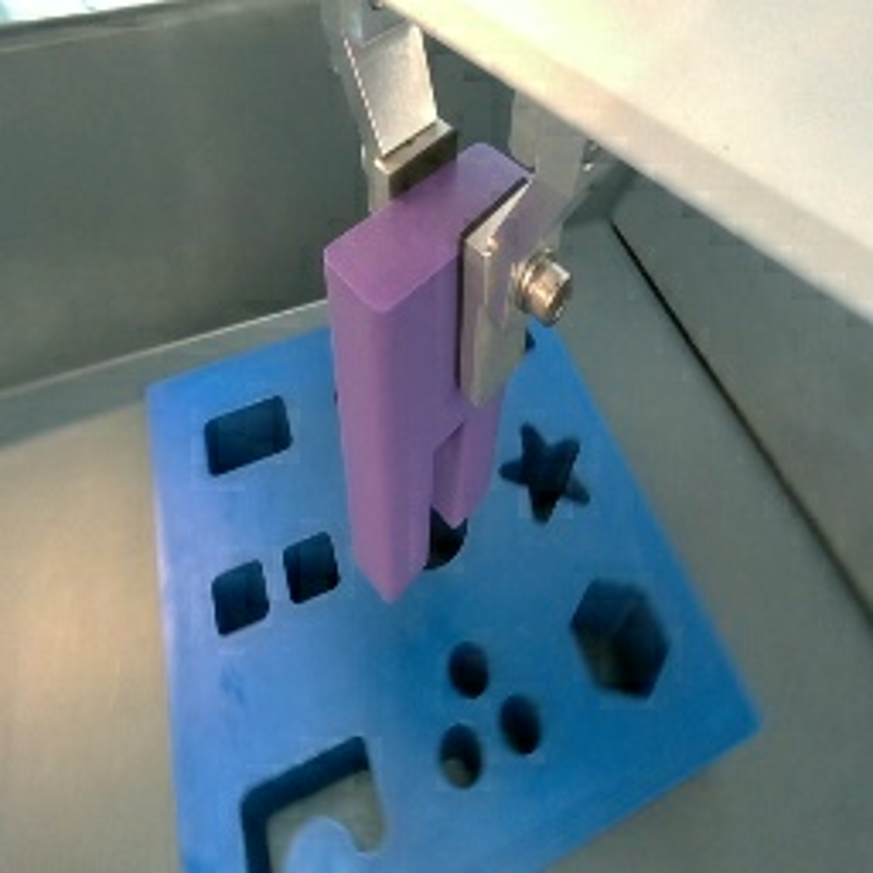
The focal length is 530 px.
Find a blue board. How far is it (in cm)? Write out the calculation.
Position in the image: (557, 670)
Opposite edges: (163, 619), (687, 584)
Apparent size = sqrt((687 - 163)^2 + (619 - 584)^2) = 525 px
Real size: about 23.8 cm
Distance = focal length * real size / apparent size = 530 * 23.8 / 525 = 24.0 cm
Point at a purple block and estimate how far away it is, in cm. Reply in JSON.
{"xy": [414, 445], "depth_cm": 14.5}
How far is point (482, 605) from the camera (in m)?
0.239
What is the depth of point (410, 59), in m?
0.121
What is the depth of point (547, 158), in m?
0.101
